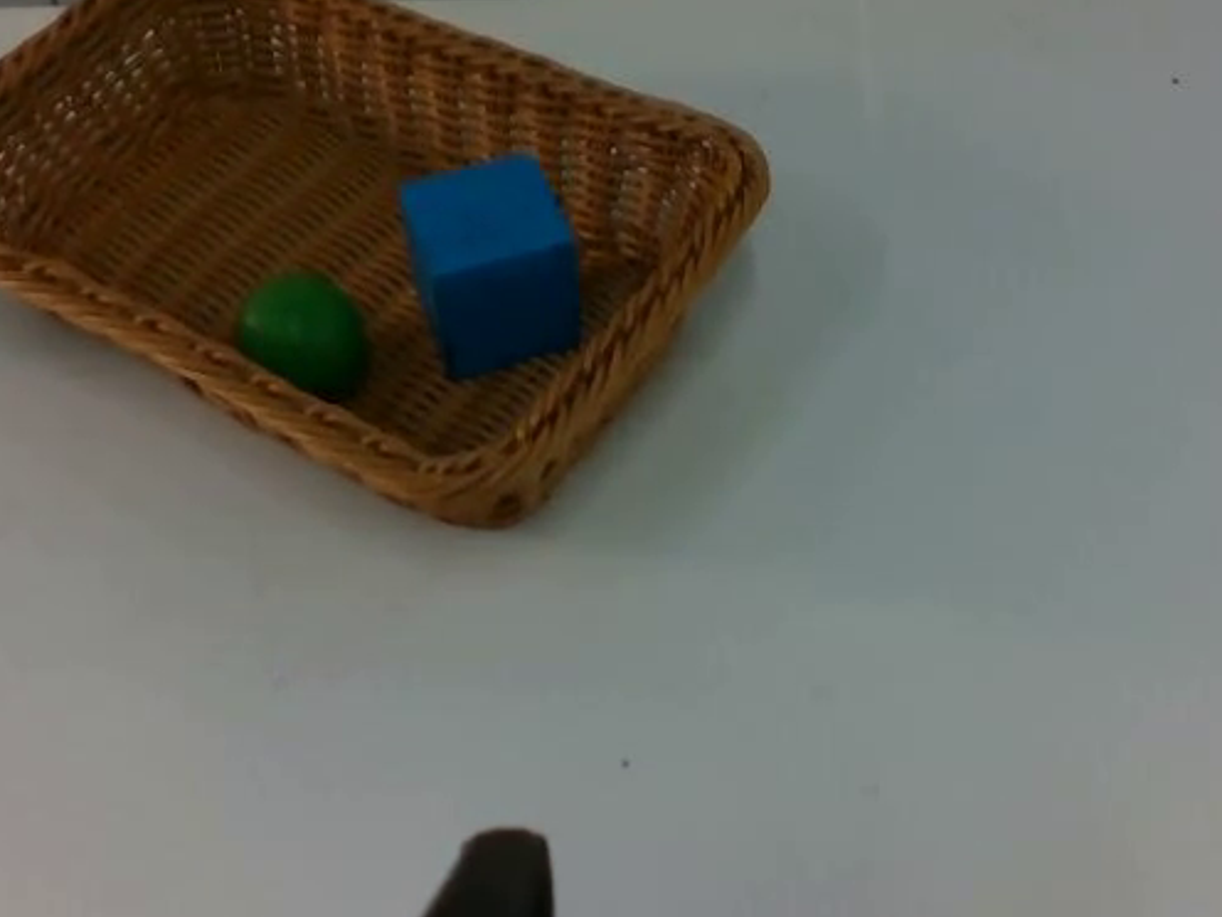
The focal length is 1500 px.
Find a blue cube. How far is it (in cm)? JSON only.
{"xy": [491, 264], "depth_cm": 49.6}
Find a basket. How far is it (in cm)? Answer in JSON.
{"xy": [481, 479], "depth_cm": 44.1}
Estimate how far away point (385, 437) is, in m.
0.45
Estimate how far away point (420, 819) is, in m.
0.44
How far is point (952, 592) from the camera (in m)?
0.48
